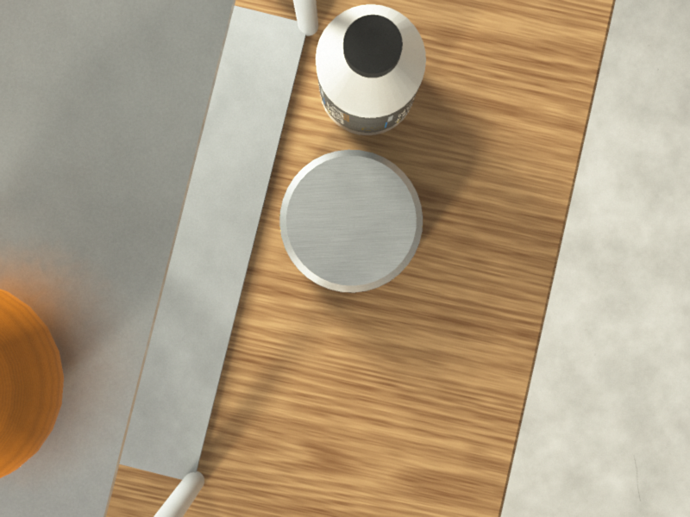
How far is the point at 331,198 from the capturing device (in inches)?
26.83

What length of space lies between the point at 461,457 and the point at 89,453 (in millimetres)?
366

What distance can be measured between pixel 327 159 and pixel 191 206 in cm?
9.3

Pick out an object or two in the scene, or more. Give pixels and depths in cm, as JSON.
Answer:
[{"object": "bottle", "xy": [369, 68], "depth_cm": 57.9}]

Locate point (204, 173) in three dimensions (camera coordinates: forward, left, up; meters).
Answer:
(0.711, 0.086, 0.052)

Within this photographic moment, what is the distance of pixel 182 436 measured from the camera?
71.0 cm

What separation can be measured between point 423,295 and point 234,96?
0.557ft

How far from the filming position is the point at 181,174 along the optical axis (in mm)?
391

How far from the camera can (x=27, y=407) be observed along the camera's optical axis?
34.3cm

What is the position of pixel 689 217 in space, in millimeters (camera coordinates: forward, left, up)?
(1543, -461, 55)

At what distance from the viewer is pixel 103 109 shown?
1.285 feet

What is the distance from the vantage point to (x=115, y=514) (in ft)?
2.34

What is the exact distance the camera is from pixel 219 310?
0.71 m

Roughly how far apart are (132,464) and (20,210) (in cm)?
35.0

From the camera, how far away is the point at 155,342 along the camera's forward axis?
71.0 cm
